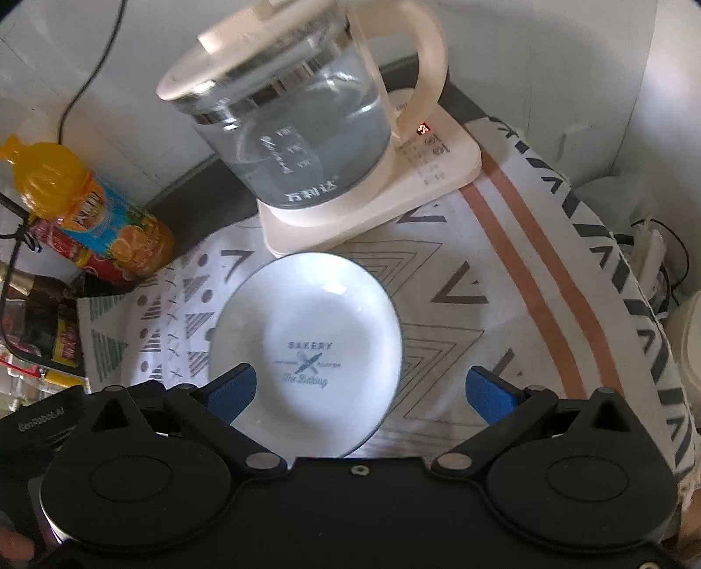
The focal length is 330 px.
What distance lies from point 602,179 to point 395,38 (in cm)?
70.6

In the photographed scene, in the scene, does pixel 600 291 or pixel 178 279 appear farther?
pixel 178 279

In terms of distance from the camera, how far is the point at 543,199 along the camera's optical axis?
0.261 meters

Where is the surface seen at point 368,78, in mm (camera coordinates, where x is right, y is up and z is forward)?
(6, 157, 207)

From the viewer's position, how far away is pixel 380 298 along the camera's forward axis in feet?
0.801

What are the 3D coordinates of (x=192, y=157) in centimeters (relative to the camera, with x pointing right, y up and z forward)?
(-21.9, 17.2, 36.3)

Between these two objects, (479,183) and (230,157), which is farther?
(479,183)

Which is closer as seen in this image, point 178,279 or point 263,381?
point 263,381

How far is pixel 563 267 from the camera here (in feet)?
0.772

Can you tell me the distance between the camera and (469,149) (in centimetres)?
27.7

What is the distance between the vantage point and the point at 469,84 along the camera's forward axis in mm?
392

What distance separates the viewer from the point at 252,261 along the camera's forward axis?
12.97 inches

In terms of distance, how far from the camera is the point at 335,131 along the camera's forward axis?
211 mm

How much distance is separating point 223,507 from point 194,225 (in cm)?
41.1

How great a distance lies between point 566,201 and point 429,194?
0.437 ft

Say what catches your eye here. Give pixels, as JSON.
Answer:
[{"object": "glass kettle", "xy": [298, 123]}]

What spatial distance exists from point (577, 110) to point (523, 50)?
9.49 inches

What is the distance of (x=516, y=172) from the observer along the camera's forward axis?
0.910 feet
